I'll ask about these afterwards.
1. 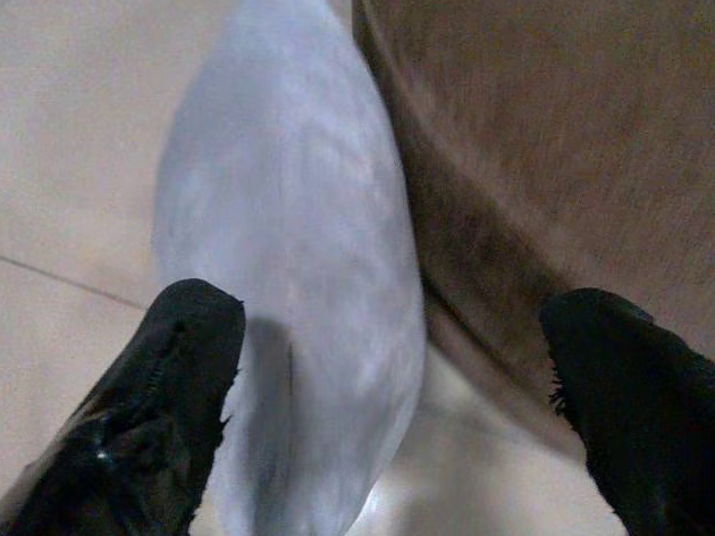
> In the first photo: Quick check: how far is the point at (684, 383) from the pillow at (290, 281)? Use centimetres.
9.3 centimeters
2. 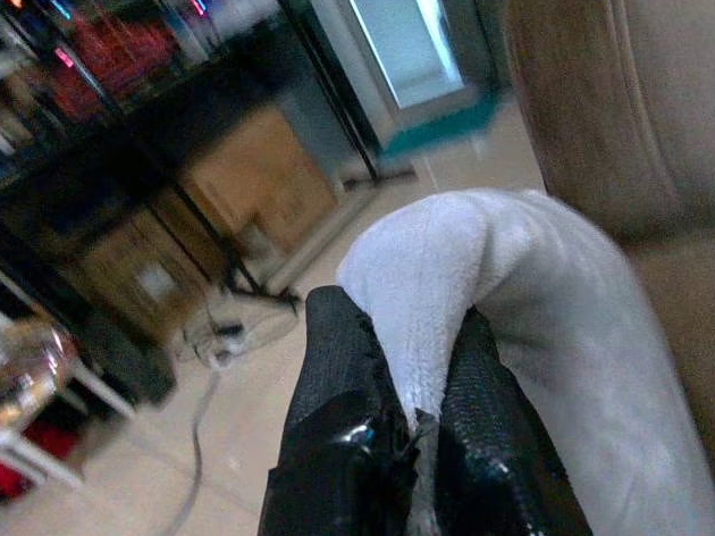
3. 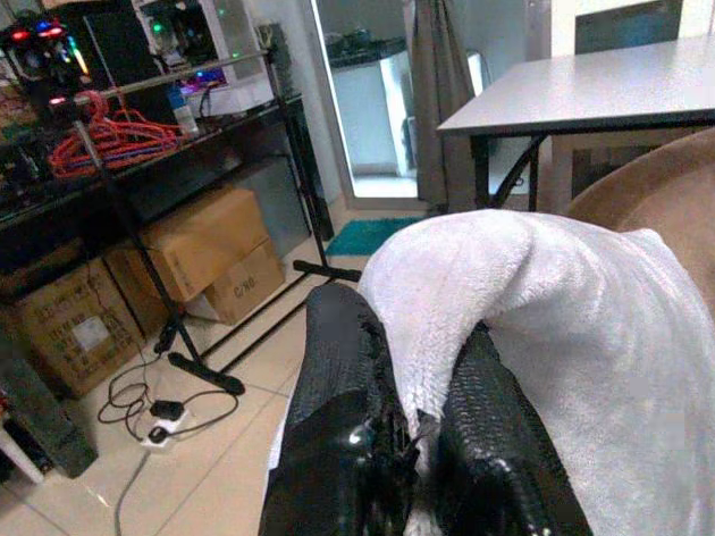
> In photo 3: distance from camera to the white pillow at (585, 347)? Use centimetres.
9.3 centimeters
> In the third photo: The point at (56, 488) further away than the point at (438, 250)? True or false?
true
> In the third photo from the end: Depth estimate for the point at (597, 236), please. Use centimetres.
15.8 centimeters
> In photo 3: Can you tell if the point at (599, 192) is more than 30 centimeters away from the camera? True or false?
true
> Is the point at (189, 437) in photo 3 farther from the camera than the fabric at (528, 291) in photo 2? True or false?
true
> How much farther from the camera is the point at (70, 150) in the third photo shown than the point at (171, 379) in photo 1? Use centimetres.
109.5 centimeters
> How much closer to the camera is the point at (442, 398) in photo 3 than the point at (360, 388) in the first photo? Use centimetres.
7.7 centimeters
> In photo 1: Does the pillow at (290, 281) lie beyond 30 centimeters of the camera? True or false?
false
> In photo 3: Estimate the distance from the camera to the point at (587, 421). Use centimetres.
9.9 centimeters
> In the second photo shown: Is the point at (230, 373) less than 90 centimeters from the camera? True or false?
false
